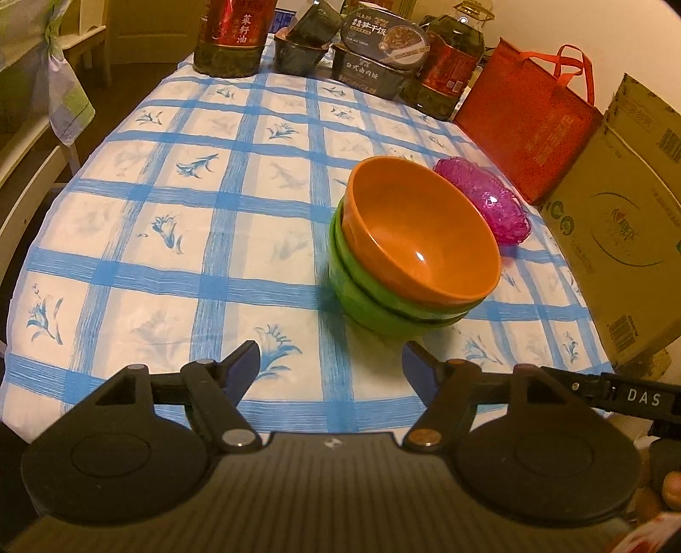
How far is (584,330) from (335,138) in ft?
1.78

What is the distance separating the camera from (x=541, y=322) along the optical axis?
0.39 metres

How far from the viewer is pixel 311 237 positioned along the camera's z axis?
0.35 meters

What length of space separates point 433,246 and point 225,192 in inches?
9.67

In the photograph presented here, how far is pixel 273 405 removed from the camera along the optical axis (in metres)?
0.24

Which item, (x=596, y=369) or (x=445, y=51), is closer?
(x=596, y=369)

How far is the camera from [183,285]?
273 millimetres

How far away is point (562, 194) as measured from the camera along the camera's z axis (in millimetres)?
547

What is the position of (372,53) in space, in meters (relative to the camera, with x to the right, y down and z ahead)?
(0.095, -0.504, 0.612)

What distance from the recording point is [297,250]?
33.6 cm

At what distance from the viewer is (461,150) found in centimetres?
64.7

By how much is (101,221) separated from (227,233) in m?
0.15

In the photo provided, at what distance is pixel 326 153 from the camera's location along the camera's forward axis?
0.47 m

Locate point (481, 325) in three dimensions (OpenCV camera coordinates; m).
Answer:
(0.181, 0.068, 0.351)

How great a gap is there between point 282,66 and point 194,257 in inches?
22.34

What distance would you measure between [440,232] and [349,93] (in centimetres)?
50.6

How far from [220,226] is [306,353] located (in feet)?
0.54

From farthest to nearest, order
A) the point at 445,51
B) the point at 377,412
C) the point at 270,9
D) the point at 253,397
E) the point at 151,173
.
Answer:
the point at 445,51, the point at 270,9, the point at 151,173, the point at 377,412, the point at 253,397

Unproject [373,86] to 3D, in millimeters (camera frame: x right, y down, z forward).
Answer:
(100, -438, 663)

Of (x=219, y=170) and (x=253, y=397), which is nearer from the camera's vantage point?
(x=253, y=397)

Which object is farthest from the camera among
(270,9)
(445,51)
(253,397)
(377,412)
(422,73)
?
(422,73)

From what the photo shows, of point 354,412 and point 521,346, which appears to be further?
point 521,346

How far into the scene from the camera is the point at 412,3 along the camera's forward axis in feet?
3.89
